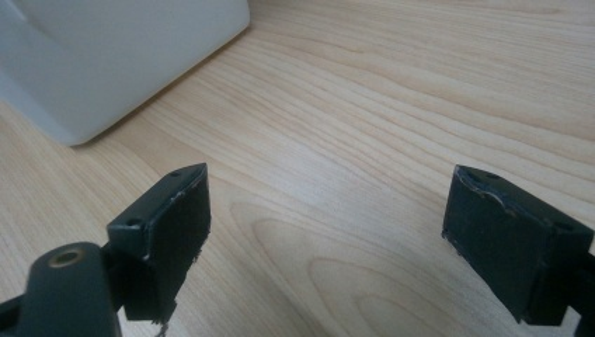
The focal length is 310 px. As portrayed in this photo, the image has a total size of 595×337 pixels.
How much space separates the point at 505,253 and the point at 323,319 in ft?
0.204

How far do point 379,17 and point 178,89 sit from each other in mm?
151

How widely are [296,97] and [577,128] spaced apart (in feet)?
0.449

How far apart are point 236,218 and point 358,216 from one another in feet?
0.174

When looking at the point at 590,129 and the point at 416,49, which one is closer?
the point at 590,129

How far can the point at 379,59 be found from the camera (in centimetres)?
19.0

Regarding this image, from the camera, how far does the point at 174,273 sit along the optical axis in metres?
0.075

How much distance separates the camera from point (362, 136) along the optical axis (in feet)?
0.505

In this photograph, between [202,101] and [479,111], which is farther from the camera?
[202,101]

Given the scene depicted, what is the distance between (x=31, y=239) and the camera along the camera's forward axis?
0.470ft

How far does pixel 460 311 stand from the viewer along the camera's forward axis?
102 mm

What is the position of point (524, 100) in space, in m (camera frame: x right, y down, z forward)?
(0.115, -0.034, 0.154)

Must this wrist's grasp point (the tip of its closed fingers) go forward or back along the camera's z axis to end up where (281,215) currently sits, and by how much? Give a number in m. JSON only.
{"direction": "forward", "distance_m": 0.020}

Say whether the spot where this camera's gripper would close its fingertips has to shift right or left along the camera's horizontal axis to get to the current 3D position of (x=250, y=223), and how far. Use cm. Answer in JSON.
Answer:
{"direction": "left", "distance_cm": 2.9}

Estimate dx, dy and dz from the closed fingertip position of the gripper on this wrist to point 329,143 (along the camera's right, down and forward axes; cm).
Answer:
(0.7, -1.9, 4.2)

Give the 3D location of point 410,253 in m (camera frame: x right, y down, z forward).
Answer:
(0.043, 0.032, 0.115)

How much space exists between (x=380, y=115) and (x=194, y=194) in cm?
11.0

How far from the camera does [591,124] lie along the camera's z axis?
13.9cm

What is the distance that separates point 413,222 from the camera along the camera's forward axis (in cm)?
12.3

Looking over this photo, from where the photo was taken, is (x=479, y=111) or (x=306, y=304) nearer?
(x=306, y=304)

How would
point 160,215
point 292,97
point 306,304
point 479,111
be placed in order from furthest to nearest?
point 292,97 → point 479,111 → point 306,304 → point 160,215

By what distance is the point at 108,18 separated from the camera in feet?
0.497

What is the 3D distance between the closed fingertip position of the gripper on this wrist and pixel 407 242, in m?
0.041

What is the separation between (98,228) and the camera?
0.142 m

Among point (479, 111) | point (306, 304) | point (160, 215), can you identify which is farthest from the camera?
point (479, 111)

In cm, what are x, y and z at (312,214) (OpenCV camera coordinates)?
(0.7, 2.0, 13.1)

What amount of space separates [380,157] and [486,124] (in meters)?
0.055
